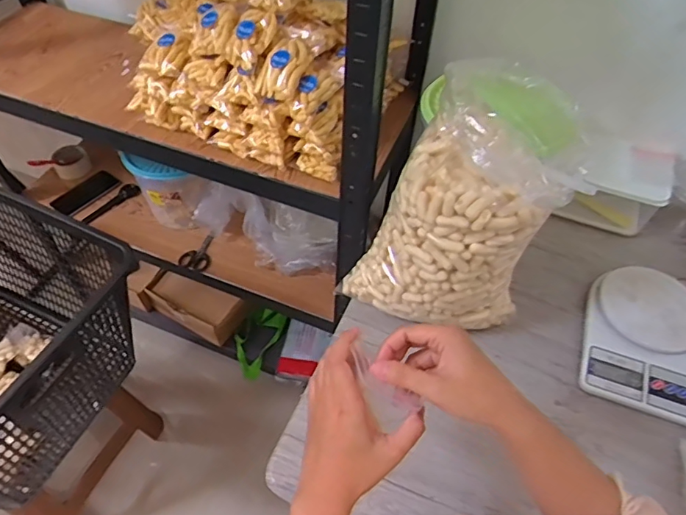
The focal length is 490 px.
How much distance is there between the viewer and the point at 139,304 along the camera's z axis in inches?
57.54

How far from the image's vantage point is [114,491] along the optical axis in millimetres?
1278

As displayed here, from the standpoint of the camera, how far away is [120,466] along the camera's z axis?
132.0cm

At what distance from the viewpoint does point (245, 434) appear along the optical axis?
1.449 meters

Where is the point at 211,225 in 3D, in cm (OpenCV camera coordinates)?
(-30.9, -7.5, 113.4)

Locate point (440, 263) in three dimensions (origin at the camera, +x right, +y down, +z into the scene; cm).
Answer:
(11.2, 0.6, 57.0)

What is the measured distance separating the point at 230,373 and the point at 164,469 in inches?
13.10

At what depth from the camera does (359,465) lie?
1.230 feet

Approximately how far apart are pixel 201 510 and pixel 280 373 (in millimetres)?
418

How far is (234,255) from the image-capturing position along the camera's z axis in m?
1.132

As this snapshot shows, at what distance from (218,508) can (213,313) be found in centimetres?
52.8

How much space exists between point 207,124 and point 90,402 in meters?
0.525

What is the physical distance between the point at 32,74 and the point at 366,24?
0.770 m

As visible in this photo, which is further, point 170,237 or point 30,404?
point 170,237

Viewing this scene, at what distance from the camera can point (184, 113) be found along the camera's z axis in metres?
0.782

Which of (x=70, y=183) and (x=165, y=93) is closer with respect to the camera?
(x=165, y=93)

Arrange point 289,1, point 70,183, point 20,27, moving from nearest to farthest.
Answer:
point 289,1 → point 20,27 → point 70,183

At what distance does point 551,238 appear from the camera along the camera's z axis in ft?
2.730

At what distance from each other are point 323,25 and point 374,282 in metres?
0.391

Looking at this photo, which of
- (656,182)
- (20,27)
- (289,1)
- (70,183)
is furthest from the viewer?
(70,183)

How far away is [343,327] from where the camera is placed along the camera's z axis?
728 mm

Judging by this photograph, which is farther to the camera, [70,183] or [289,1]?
[70,183]

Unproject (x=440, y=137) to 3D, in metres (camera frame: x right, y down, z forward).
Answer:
(0.109, -0.136, 0.561)
